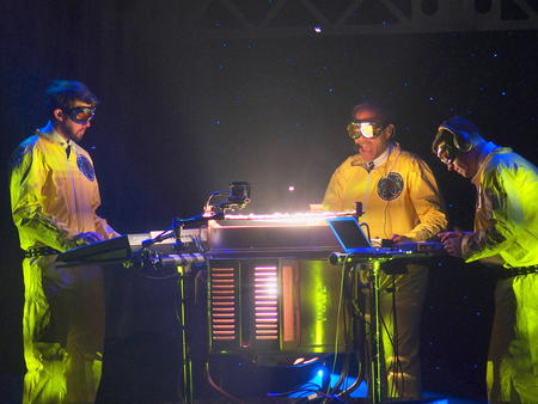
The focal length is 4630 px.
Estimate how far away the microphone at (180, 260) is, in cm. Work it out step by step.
Edge pixels: (159, 260), (206, 258)
Real size across the view ≈ 20.1 cm
Size in the image = sqrt((206 - 159)^2 + (260 - 258)^2) = 47 px
Depth = focal length * real size / size in the image = 4630 * 20.1 / 47 = 1980.1 cm
